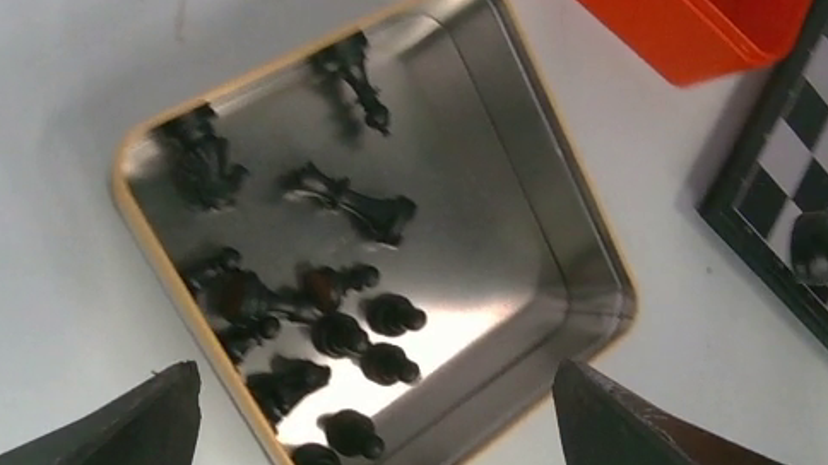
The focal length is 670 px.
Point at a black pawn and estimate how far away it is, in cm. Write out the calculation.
Pixel: (349, 431)
Edge pixels: (341, 411), (362, 456)
Size in the image = sqrt((362 - 341)^2 + (456 - 411)^2) = 50 px
True size ≈ 2.3 cm
Depth = focal length * true size / size in the image = 670 * 2.3 / 50 = 30.8 cm
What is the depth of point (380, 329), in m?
0.312
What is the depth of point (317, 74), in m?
0.304
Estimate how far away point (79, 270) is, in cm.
27.1
